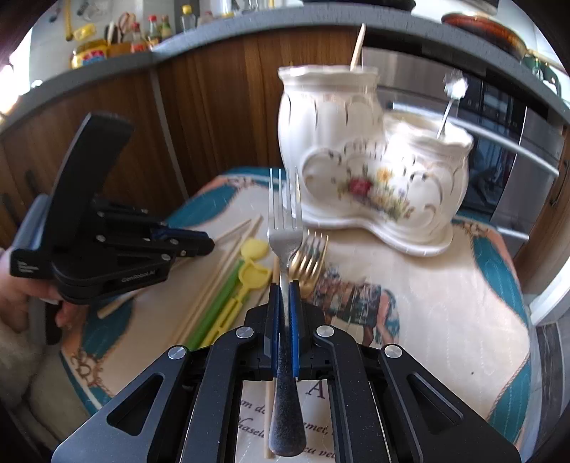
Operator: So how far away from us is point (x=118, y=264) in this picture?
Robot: 0.104 m
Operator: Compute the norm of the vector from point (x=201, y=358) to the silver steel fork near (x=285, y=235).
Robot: 0.084 m
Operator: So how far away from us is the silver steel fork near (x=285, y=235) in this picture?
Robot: 0.132 m
